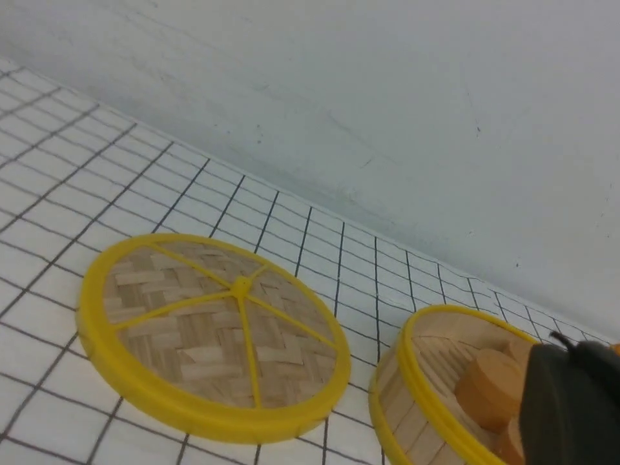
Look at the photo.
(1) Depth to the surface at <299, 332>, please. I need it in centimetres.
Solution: Looks like 47.9 cm.
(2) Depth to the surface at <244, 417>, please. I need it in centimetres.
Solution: Looks like 39.2 cm.
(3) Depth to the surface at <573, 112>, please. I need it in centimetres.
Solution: Looks like 70.3 cm.
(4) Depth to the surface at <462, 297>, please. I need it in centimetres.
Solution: Looks like 74.3 cm.
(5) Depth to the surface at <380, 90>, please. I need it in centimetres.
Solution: Looks like 71.1 cm.
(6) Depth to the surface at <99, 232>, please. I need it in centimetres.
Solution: Looks like 52.8 cm.
